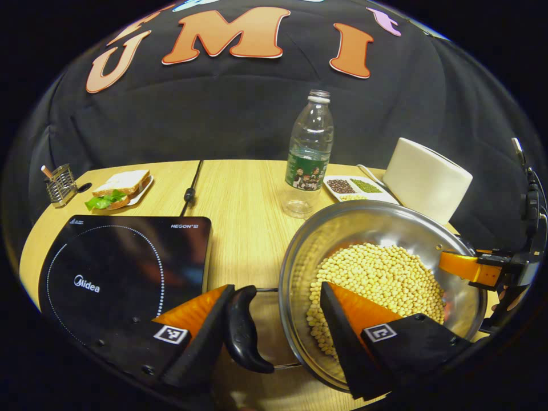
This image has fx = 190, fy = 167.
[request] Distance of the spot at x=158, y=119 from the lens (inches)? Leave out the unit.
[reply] 17.1
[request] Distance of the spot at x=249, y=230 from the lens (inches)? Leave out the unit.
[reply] 10.2
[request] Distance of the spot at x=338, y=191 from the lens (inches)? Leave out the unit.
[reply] 14.0
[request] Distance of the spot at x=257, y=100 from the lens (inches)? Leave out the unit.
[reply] 18.0
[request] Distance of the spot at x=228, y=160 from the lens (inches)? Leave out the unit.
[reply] 18.5
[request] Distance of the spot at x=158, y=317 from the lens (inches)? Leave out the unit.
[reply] 2.9
